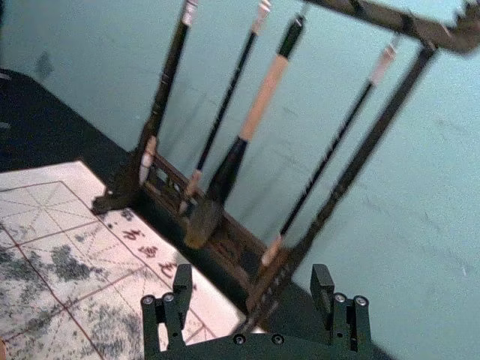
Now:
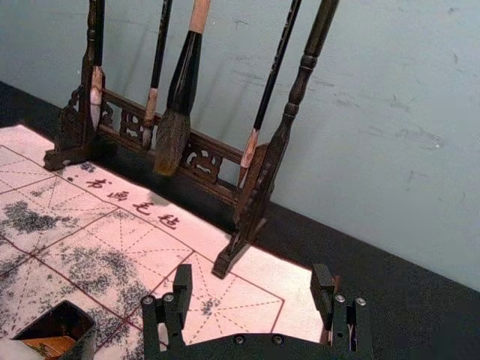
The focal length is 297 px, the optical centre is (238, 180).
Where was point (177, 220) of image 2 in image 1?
[195, 288]
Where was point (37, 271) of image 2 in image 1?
[66, 325]
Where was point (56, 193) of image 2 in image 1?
[96, 240]
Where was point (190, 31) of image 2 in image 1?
[239, 138]
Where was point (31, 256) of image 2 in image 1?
[64, 308]
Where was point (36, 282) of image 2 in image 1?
[63, 337]
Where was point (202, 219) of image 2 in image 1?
[219, 290]
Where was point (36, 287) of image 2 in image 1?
[62, 343]
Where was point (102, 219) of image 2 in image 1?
[129, 276]
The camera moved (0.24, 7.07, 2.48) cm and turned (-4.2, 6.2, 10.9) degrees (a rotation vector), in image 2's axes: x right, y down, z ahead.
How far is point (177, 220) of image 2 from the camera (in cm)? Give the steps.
Match in image 1: (195, 288)
Lens distortion: small
With the camera's turn undone = (195, 288) rotated by (4.2, -6.2, -10.9) degrees = (182, 275)
Disparity in y = 275 - 220 = 55 px
Pixels from centre = 275 - 180 = 95 px
Depth = (focal length · move down - pixels from centre · move ahead) / disparity = (297 · 7.07 - 95 · 2.48) / 55 = (2099.79 - 235.6) / 55 = 1864.19 / 55 = 33.9 cm
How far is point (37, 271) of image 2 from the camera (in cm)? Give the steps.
Match in image 1: (66, 325)
Lens distortion: small
With the camera's turn undone = (66, 325) rotated by (4.2, -6.2, -10.9) degrees = (58, 341)
Disparity in y = 341 - 271 = 70 px
Pixels from centre = 341 - 180 = 161 px
Depth = (focal length · move down - pixels from centre · move ahead) / disparity = (297 · 7.07 - 161 · 2.48) / 70 = (2099.79 - 399.28) / 70 = 1700.51 / 70 = 24.3 cm
